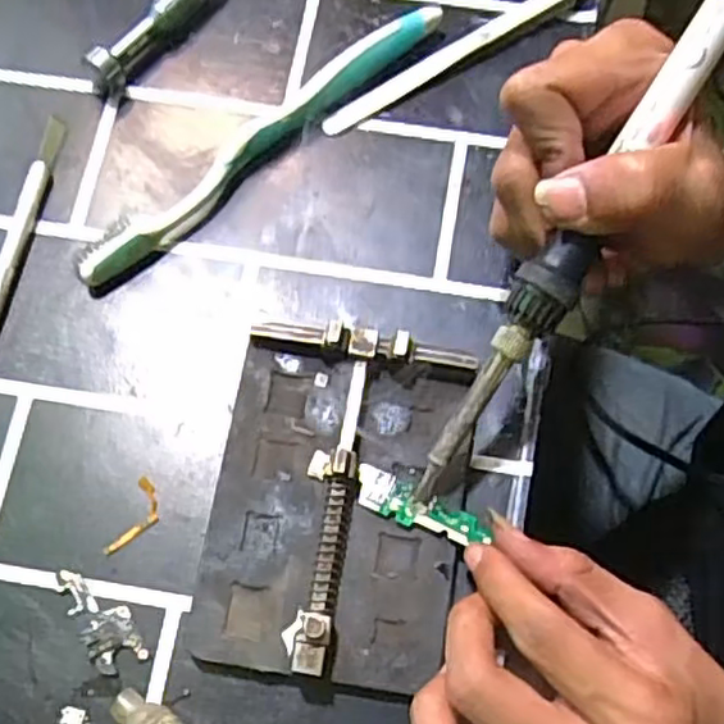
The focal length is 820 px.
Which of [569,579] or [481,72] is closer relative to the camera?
[569,579]

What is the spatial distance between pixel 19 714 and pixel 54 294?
6.46 inches

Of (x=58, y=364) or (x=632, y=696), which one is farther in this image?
(x=58, y=364)

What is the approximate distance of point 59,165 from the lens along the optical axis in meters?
0.361

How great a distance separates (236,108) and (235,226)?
6.1 cm

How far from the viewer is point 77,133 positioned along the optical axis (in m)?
0.370

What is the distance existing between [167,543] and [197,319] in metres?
0.089

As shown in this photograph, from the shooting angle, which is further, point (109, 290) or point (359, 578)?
point (109, 290)

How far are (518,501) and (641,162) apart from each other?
12.0 centimetres

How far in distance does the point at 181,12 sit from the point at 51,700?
0.288 metres

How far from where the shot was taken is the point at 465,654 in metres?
0.242

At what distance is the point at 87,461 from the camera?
308mm

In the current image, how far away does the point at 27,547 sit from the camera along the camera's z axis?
0.294 metres

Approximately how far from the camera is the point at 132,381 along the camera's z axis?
12.67 inches

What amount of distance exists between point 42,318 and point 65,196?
0.183ft

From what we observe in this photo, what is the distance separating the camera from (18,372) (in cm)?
32.3

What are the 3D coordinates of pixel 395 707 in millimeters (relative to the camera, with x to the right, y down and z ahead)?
(11, 119, 268)

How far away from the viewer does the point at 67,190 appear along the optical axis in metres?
0.359

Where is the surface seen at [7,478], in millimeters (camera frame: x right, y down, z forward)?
(-134, 45, 307)

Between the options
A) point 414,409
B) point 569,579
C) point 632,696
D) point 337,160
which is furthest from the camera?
point 337,160

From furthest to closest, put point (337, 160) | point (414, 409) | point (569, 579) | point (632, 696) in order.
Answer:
point (337, 160), point (414, 409), point (569, 579), point (632, 696)

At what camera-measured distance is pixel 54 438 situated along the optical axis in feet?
1.027

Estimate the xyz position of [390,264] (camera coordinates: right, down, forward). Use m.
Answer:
(0.011, -0.037, 0.344)
